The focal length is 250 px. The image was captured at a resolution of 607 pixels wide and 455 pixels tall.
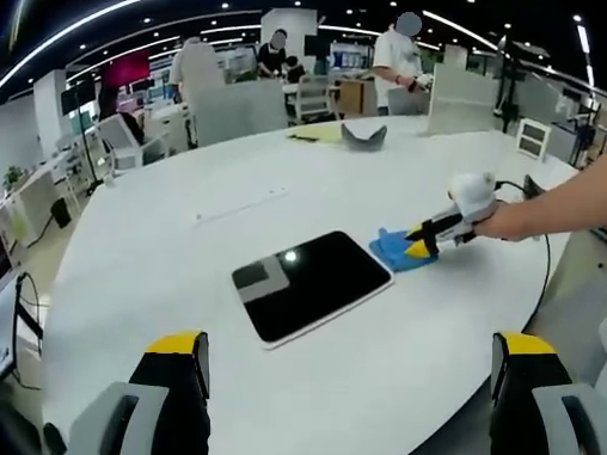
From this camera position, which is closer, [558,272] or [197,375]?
[197,375]

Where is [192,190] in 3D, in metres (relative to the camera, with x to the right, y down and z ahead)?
(-0.336, -0.108, 0.707)

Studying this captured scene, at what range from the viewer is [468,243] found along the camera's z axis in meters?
0.445

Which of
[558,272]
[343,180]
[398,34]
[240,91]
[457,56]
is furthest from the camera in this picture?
[457,56]

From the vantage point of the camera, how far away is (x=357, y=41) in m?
4.748

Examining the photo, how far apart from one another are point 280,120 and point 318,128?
218 millimetres

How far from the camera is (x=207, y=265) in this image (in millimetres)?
452

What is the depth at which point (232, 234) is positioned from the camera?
0.522 meters

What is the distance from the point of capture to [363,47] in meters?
4.859

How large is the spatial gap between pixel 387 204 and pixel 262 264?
32.9 centimetres

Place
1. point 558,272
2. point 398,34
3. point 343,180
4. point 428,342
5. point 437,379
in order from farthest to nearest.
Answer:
point 398,34 → point 343,180 → point 558,272 → point 428,342 → point 437,379

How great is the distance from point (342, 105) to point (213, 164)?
4262 mm

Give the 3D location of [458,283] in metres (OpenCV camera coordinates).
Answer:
(0.262, 0.099, 0.368)

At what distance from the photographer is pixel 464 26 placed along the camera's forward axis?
11.054 ft

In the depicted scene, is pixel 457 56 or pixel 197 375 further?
pixel 457 56

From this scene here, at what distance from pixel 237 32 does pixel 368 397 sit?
7132 millimetres

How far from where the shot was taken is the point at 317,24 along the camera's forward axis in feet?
14.623

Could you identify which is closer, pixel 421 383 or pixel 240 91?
pixel 421 383

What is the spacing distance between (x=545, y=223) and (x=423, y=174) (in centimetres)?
49.0

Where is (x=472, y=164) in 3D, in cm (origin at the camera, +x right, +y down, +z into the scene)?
(63.5, -24.6, 78.6)

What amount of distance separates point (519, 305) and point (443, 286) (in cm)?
15.4

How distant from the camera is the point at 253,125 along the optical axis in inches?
45.70

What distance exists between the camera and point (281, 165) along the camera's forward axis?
31.33 inches
